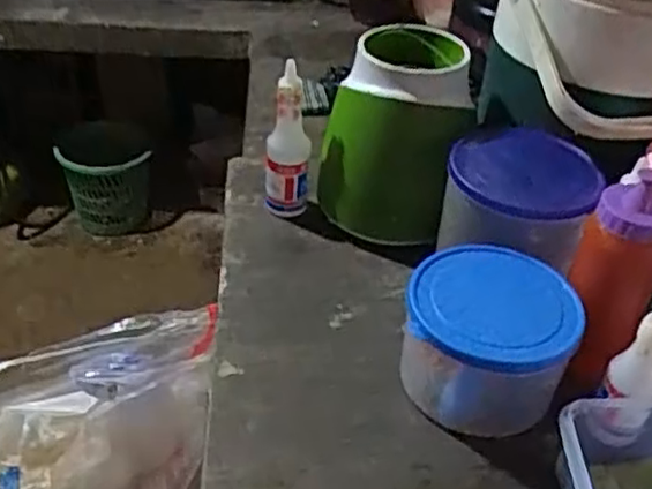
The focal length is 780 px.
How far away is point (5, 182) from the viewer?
219.6 centimetres

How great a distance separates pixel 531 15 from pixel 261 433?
17.66 inches

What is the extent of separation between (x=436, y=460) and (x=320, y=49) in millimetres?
1221

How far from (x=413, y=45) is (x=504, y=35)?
90 millimetres

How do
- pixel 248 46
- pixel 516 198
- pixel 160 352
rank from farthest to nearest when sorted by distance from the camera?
pixel 248 46, pixel 160 352, pixel 516 198

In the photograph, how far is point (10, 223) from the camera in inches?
88.10

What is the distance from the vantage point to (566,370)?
64.9cm

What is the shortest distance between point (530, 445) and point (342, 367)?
17.1cm

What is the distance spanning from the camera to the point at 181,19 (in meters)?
1.840

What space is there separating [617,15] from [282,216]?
392 mm

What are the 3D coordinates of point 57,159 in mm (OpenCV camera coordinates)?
(-736, -232, 2137)

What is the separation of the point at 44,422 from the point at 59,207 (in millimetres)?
1313

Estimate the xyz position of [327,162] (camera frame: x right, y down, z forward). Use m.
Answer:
(0.001, -0.089, 0.846)

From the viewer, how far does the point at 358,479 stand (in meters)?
0.605

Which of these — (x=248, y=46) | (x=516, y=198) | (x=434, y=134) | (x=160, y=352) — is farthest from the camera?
(x=248, y=46)

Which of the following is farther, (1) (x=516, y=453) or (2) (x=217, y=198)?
(2) (x=217, y=198)

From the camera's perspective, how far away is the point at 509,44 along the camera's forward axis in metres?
0.762

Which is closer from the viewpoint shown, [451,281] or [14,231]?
[451,281]

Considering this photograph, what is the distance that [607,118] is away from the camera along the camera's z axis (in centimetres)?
72.2

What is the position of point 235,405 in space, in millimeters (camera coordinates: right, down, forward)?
(-76, 135, 658)

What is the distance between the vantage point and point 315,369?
0.687 metres

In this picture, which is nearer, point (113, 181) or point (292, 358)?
point (292, 358)

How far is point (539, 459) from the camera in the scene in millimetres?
624
